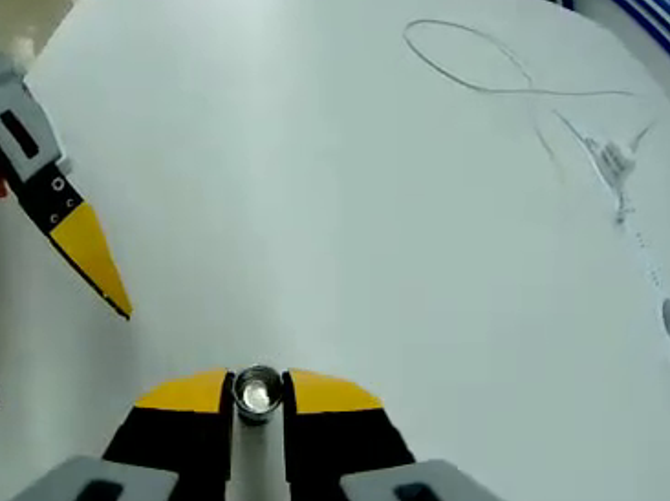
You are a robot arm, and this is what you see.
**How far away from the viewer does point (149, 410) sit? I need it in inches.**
3.0 inches.

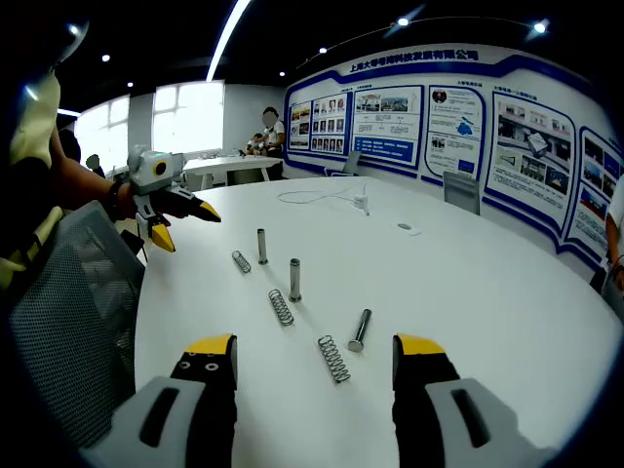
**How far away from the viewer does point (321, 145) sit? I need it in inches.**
134.9 inches.

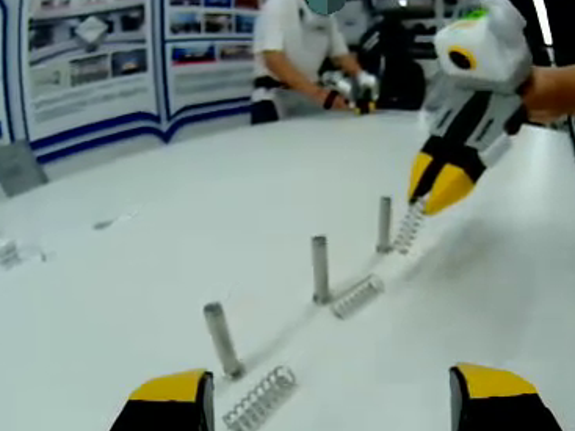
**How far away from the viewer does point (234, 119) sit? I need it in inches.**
102.0 inches.

